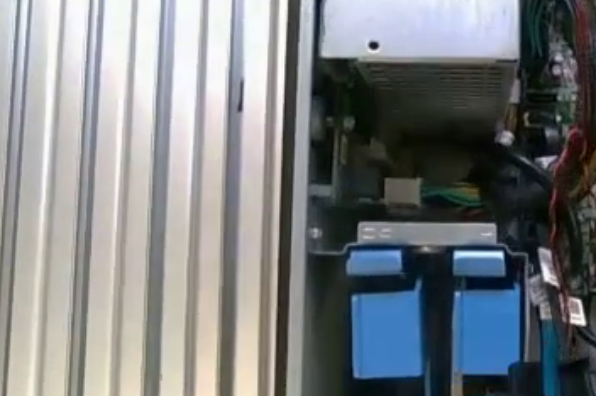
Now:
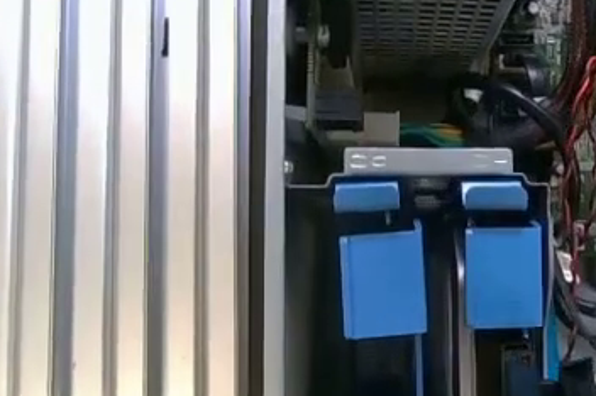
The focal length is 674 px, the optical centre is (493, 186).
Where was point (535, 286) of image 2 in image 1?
[514, 340]
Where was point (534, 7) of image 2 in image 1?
[557, 69]
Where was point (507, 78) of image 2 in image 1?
[530, 133]
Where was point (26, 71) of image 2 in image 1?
[127, 127]
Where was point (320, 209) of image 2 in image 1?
[339, 270]
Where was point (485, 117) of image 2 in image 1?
[507, 172]
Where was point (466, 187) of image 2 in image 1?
[456, 255]
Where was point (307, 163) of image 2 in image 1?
[332, 230]
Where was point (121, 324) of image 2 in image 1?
[198, 342]
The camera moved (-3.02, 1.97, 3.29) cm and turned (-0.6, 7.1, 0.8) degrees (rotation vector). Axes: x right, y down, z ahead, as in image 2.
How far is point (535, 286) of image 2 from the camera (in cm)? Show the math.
Match in image 1: (514, 340)
Lens distortion: small
With the camera's turn undone = (514, 340) rotated by (0.6, -7.1, -0.8) degrees = (432, 333)
Parallax in x = 432 - 535 = -103 px
Pixels from centre = 432 - 493 = -61 px
Depth = (focal length * move right - pixels from centre * move ahead) / parallax = (674 * (-3.02) - (-61) * 3.29) / (-103) = (-2035.48 - (-200.69)) / (-103) = -1834.79 / (-103) = 17.8 cm
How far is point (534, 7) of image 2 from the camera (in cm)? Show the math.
Match in image 1: (557, 69)
Lens distortion: small
With the camera's turn undone = (557, 69) rotated by (0.6, -7.1, -0.8) degrees = (472, 62)
Parallax in x = 472 - 534 = -62 px
Pixels from centre = 472 - 493 = -21 px
Depth = (focal length * move right - pixels from centre * move ahead) / parallax = (674 * (-3.02) - (-21) * 3.29) / (-62) = (-2035.48 - (-69.09)) / (-62) = -1966.39 / (-62) = 31.7 cm
